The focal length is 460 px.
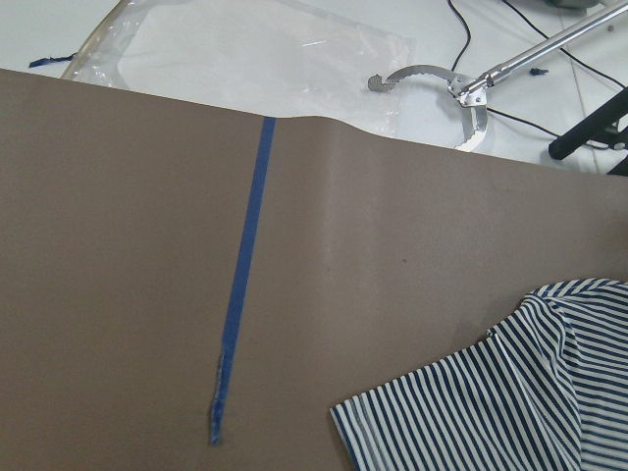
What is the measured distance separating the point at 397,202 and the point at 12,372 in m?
0.29

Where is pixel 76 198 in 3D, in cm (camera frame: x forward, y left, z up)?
(33.1, 17.3, 2.9)

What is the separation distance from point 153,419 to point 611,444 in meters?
0.31

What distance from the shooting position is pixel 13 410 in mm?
264

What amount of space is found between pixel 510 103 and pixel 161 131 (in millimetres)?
453

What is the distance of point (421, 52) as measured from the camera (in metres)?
0.62

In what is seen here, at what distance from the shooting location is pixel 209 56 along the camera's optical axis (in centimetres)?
54.4

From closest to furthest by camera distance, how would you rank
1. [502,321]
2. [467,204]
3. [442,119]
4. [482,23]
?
[502,321]
[467,204]
[442,119]
[482,23]

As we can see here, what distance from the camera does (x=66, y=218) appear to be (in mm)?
323

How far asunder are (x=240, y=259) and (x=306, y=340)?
75 millimetres

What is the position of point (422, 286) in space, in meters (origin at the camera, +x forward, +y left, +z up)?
(0.344, -0.081, -0.036)

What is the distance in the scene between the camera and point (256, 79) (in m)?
0.54

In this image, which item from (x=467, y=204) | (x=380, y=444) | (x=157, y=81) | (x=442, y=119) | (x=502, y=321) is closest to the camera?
(x=380, y=444)

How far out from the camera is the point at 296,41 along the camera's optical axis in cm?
58.3

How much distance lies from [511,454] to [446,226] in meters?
0.17

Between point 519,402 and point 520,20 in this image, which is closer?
point 519,402

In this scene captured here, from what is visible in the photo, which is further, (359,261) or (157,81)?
(157,81)

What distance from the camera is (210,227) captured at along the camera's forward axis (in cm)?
33.7

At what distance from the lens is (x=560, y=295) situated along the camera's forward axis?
1.170 feet

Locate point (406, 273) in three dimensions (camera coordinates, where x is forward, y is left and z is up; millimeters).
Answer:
(347, -70, -27)

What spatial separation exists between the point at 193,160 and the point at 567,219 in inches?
12.58

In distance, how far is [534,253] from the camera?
1.228ft
